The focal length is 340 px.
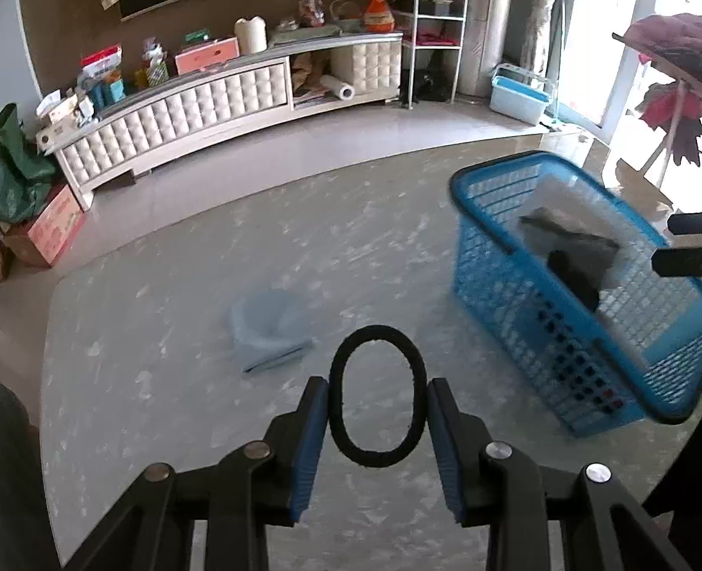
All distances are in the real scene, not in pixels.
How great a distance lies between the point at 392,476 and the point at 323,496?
0.058 m

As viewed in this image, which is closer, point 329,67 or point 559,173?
point 559,173

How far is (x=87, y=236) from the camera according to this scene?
42.81 inches

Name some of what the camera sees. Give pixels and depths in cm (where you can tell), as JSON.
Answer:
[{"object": "metal rack", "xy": [425, 34], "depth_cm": 142.1}, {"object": "green bag", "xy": [5, 175]}, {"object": "folded light-blue cloth", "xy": [270, 334], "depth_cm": 31.9}, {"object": "basket", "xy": [581, 314], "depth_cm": 17.2}, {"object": "white sideboard", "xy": [192, 107], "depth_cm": 118.0}, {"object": "black elastic ring", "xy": [377, 338]}]

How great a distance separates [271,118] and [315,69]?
1.354 feet

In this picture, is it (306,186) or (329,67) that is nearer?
(306,186)

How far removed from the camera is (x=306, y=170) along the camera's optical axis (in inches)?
48.98

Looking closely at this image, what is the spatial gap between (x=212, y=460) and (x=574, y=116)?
228.0 cm

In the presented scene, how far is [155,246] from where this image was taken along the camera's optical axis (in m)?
0.411

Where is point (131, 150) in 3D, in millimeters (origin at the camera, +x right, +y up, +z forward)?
(-952, 584, 1162)

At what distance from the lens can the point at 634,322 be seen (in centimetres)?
26.6

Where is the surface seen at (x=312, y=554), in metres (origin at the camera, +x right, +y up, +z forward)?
(-0.033, -0.203, 0.199)

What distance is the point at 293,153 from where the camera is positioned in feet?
4.343

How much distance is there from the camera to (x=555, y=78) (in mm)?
1470

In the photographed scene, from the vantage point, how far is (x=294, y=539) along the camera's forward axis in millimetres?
207

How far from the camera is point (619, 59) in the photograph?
43.31 inches

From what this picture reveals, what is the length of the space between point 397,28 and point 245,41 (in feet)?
2.428
